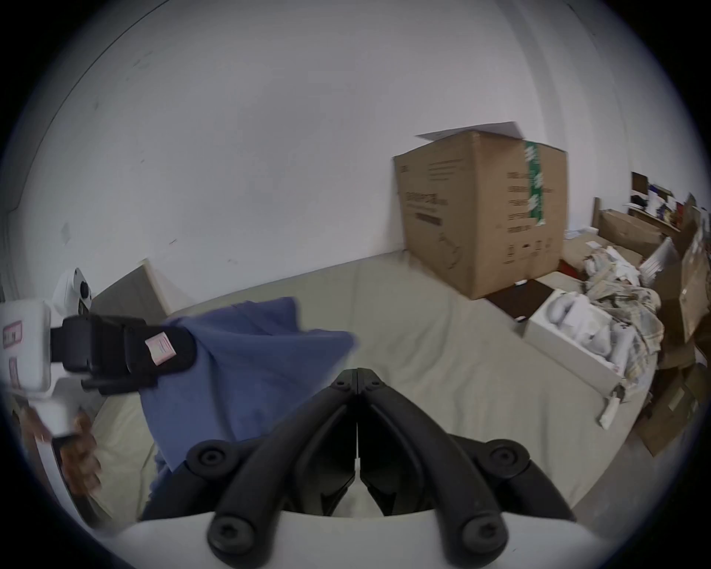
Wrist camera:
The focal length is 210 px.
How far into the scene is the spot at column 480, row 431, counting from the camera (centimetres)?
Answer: The spot at column 480, row 431 appears at a camera distance of 25.8 centimetres.
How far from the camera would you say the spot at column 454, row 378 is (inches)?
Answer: The depth of the spot at column 454, row 378 is 14.8 inches.
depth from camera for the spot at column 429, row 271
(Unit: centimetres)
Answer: Seen from the camera, the spot at column 429, row 271 lies at a depth of 82.7 centimetres.
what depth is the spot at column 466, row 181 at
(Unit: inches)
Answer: The depth of the spot at column 466, row 181 is 19.1 inches.
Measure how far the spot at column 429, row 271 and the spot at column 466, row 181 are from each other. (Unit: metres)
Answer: Going straight from the spot at column 429, row 271 to the spot at column 466, row 181 covers 0.414 metres.
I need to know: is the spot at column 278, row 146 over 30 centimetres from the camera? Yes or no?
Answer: Yes.
